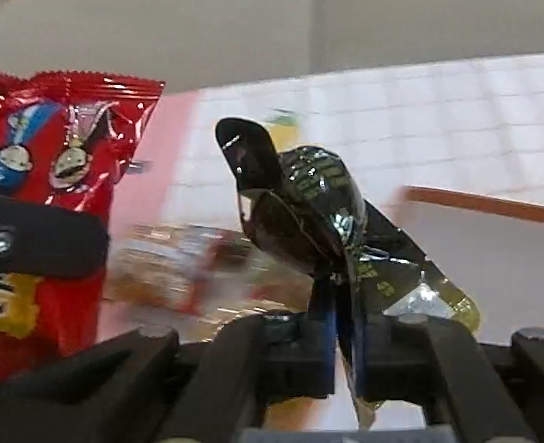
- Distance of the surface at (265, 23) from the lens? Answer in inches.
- 28.9 in
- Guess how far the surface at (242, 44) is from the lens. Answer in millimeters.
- 709 mm
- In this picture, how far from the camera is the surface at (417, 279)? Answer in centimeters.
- 12.3 cm
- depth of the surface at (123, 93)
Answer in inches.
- 6.4 in
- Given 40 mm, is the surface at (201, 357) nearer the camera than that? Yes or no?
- no
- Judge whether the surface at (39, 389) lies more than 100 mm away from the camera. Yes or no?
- no
